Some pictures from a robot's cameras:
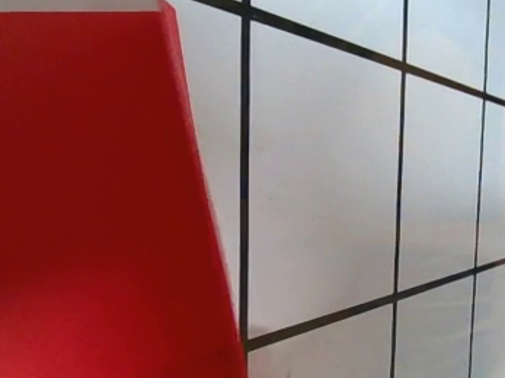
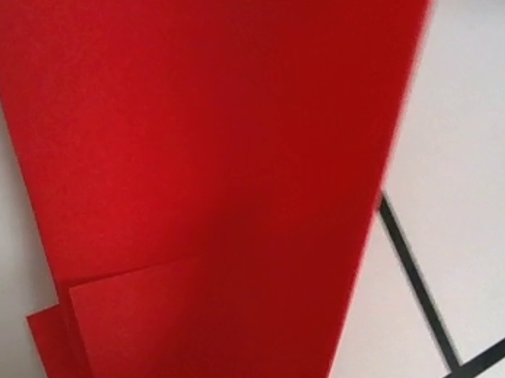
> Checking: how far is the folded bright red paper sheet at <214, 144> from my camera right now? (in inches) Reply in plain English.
Its depth is about 4.6 in.
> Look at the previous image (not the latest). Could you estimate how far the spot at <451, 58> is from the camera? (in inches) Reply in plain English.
About 11.3 in from the camera.
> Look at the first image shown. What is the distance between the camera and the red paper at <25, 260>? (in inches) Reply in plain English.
It's roughly 4.8 in from the lens.
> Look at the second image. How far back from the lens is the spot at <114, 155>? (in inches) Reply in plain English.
The camera is 4.3 in from the spot at <114, 155>.
